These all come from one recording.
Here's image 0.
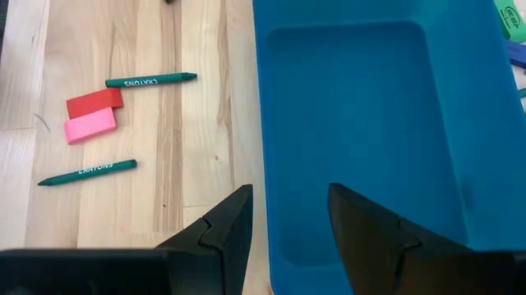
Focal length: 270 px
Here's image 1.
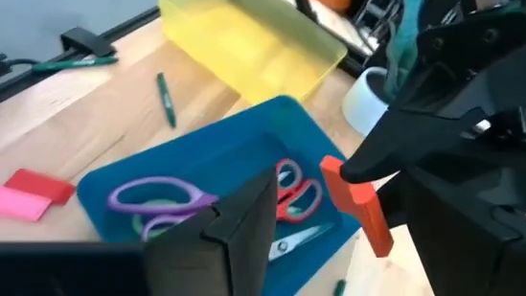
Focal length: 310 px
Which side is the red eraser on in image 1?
Right
